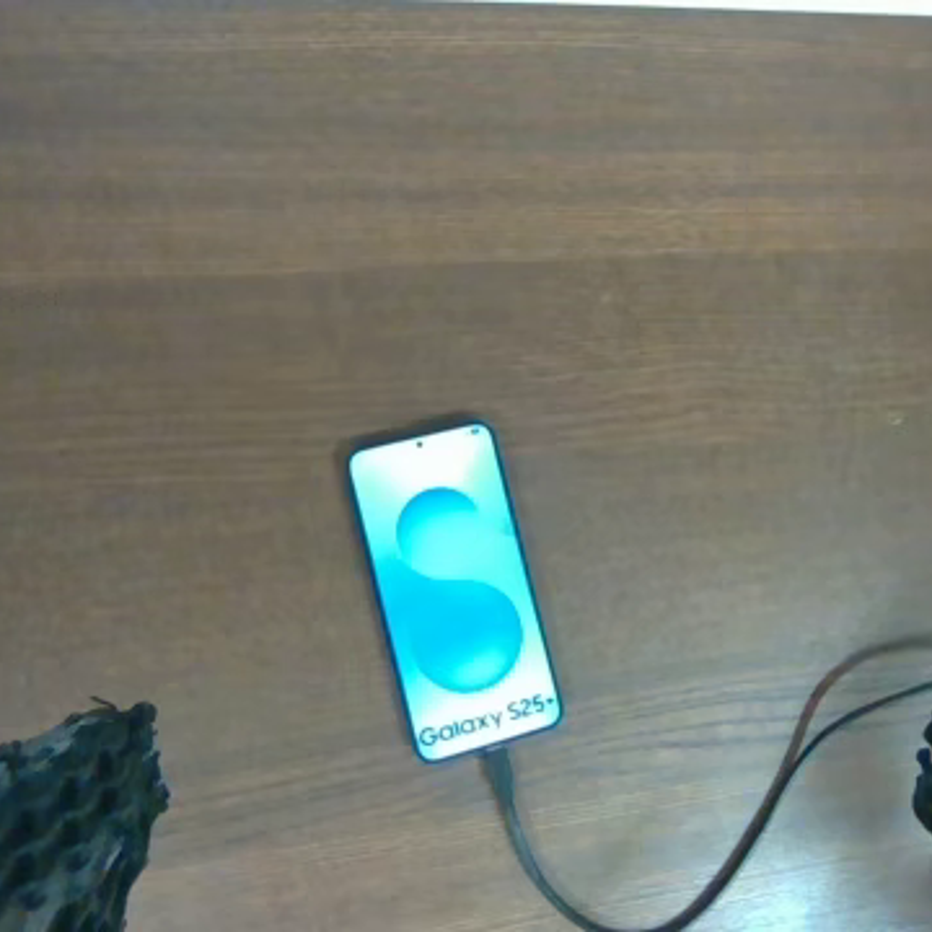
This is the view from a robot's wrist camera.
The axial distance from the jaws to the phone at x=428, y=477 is thirty centimetres.
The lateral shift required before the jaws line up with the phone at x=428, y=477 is seven centimetres left.
